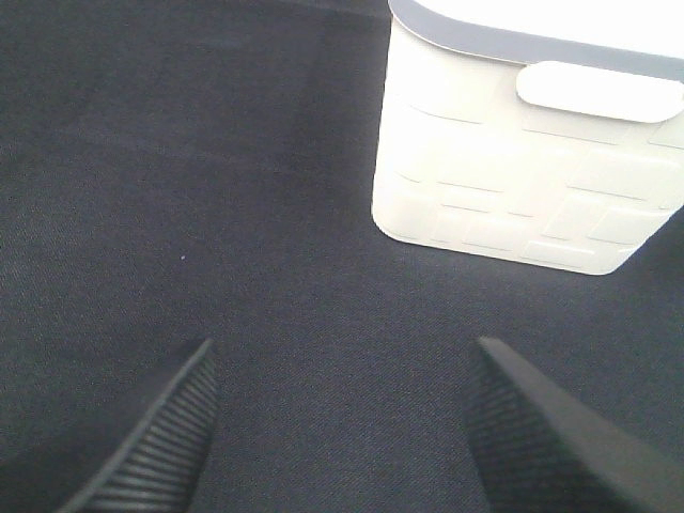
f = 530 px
Input: Tell me how far into the scene the white bin at pixel (502,160) sits, measured from the camera. No need to be exact.
Output: It's roughly 350 millimetres from the lens.
Input: How far into the scene is the surface at (62,70), counting from the camera? No need to be exact.
Output: It's roughly 557 millimetres from the lens.
Input: Say the depth of the surface at (280,417). No need to be exact.
Output: About 356 millimetres.
Input: What's the distance to the surface at (678,152) from the camera position? No need to be exact.
Output: Maybe 321 millimetres.
